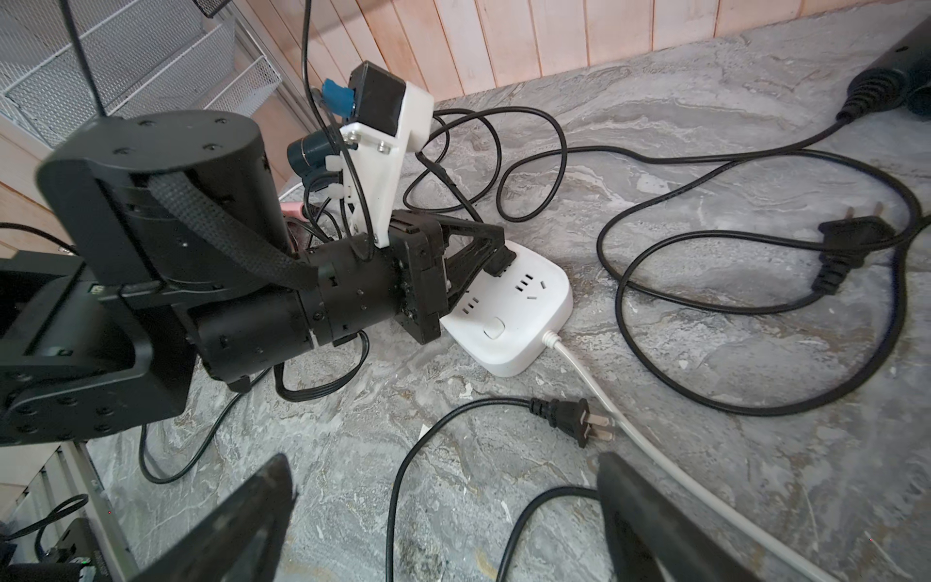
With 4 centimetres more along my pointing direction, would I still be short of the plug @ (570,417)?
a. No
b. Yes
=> b. Yes
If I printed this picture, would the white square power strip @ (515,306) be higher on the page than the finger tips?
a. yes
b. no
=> a. yes
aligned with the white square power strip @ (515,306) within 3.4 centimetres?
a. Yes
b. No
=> b. No
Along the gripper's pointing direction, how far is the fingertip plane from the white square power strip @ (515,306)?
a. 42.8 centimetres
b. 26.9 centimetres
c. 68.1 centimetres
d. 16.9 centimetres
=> d. 16.9 centimetres
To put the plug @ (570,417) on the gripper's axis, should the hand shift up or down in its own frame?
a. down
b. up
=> a. down
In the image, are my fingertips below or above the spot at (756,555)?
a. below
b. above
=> b. above
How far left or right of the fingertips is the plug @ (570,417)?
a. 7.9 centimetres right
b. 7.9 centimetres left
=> a. 7.9 centimetres right
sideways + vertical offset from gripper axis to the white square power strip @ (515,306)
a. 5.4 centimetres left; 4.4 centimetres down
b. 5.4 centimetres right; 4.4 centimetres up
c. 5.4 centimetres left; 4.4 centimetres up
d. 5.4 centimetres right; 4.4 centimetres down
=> d. 5.4 centimetres right; 4.4 centimetres down
